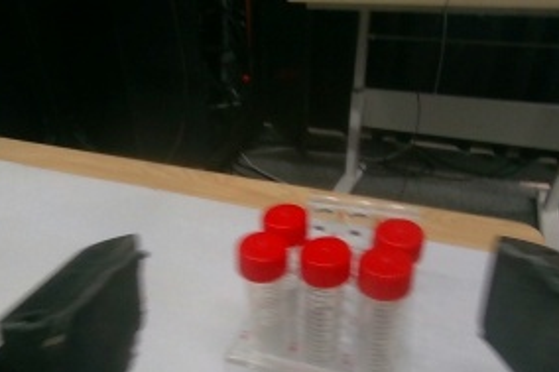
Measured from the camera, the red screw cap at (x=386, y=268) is 6.1in away.
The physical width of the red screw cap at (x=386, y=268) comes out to 0.7in.
